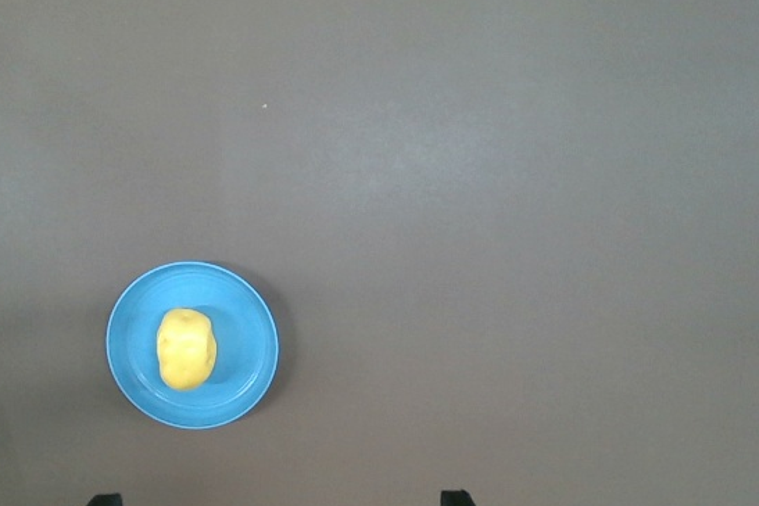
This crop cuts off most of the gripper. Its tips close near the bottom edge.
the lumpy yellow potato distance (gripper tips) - 44.3 cm.
